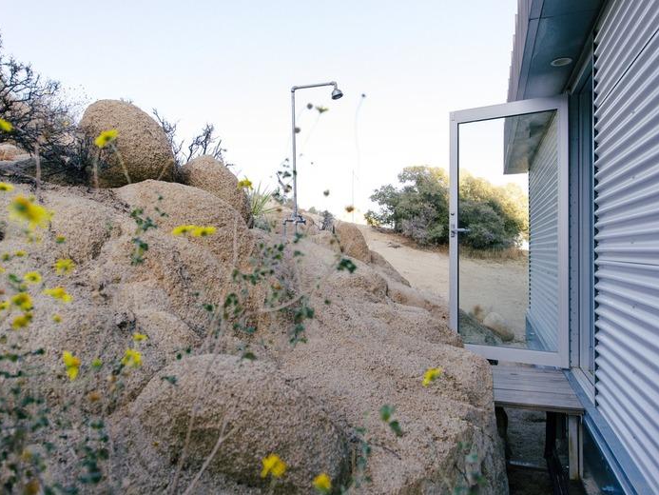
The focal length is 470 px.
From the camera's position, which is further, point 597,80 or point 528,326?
point 528,326

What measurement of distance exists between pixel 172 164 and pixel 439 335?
8.76 feet

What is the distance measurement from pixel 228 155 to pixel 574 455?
5371 mm

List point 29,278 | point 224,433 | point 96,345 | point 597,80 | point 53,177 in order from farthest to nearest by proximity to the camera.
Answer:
point 53,177
point 597,80
point 96,345
point 224,433
point 29,278

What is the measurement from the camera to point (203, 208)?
3.42m

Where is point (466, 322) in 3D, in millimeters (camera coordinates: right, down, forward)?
(1362, 743, 4664)

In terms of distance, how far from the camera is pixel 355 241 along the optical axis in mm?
6897

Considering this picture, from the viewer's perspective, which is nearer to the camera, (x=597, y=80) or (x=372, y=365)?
(x=372, y=365)

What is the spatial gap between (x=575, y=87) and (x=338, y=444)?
3707 mm

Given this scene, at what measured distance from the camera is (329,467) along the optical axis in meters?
1.75

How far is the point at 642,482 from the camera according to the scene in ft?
7.29

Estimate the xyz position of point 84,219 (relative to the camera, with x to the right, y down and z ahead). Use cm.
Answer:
(-154, -18, 296)

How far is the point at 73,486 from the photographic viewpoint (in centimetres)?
127

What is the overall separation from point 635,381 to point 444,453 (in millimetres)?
1131

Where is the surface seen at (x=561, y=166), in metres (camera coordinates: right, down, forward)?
(2.05, -0.72, 4.14)

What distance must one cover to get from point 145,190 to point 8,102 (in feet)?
3.55

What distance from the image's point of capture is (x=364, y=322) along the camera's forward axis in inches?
130

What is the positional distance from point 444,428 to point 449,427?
0.03 meters

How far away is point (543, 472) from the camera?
3.79m

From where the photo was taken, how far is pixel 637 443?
2.36 metres

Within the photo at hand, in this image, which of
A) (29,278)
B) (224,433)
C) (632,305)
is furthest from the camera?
(632,305)

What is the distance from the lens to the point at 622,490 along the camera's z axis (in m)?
2.33

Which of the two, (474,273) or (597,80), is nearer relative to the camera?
(597,80)
